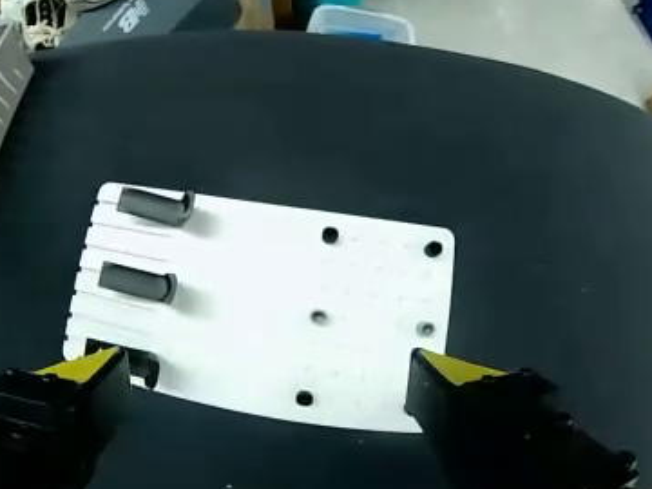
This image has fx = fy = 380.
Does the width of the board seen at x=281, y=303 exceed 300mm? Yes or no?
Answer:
no
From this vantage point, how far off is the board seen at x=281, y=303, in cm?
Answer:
Roughly 27.3cm from the viewpoint.
